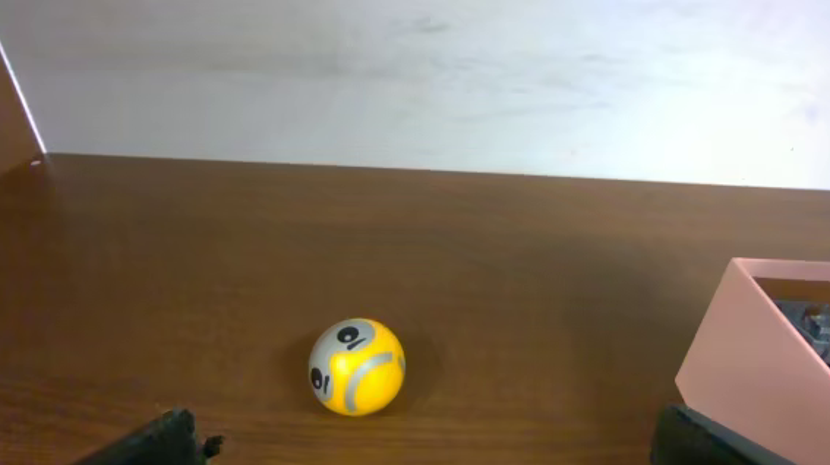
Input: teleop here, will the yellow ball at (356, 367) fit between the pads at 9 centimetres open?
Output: Yes.
